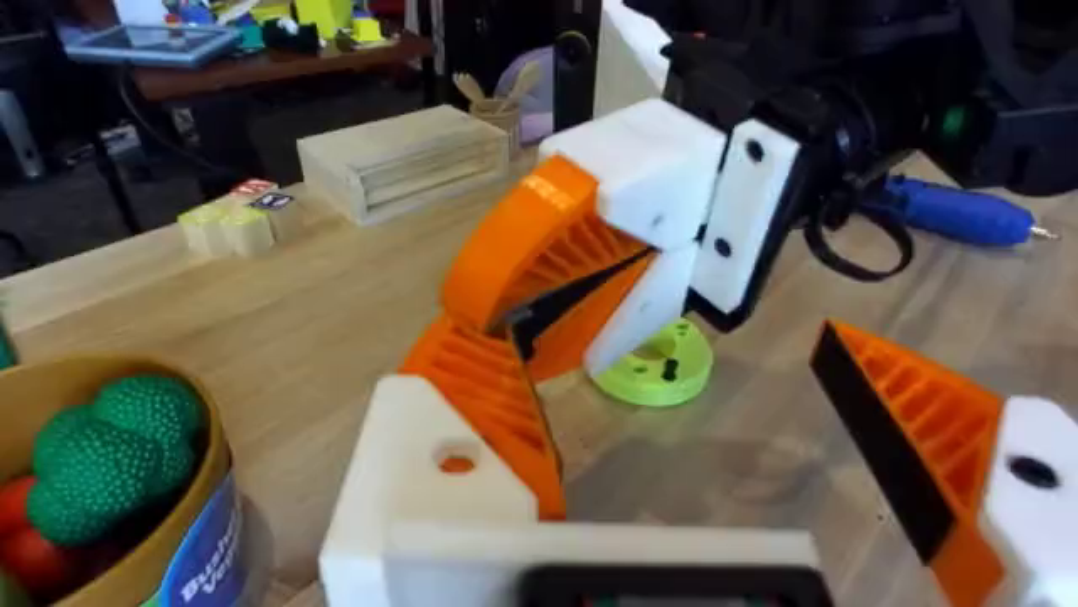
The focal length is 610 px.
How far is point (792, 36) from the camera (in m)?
0.25
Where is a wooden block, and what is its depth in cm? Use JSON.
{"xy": [248, 230], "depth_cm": 54.1}
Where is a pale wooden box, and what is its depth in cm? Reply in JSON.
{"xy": [391, 166], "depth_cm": 60.7}
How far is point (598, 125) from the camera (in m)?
0.20
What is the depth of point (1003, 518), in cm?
10.0
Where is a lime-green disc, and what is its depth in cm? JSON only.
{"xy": [657, 378], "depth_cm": 40.2}
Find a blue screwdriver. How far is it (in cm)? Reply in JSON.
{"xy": [974, 218], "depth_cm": 58.7}
